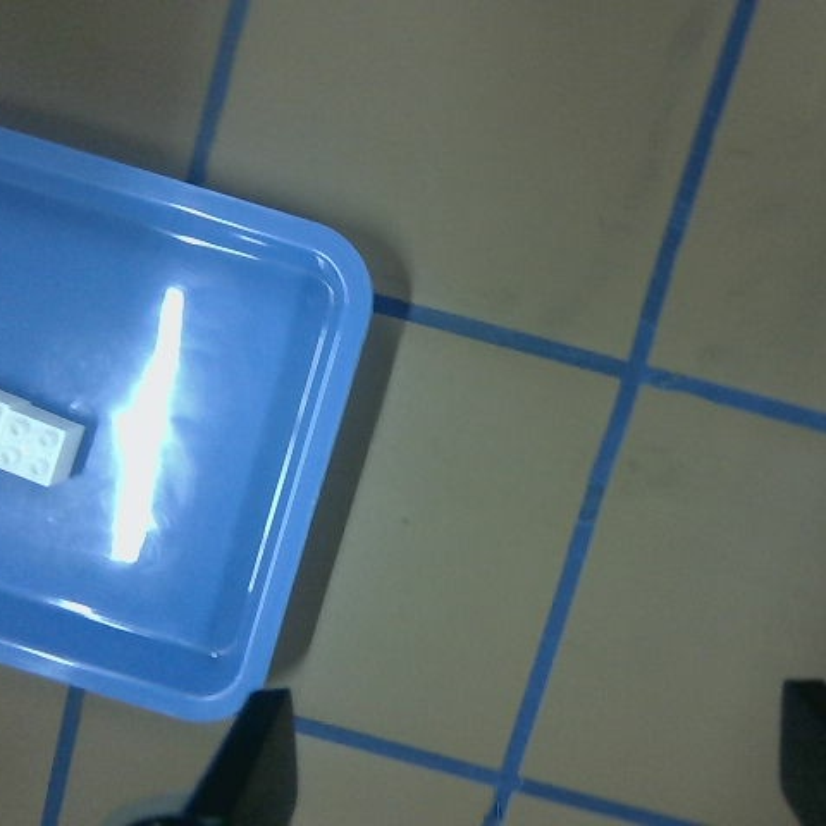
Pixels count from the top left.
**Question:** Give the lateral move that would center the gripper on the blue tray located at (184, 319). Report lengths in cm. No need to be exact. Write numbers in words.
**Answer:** sixteen centimetres left

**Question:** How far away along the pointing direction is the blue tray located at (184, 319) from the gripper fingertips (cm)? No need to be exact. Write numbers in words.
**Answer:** twenty-seven centimetres

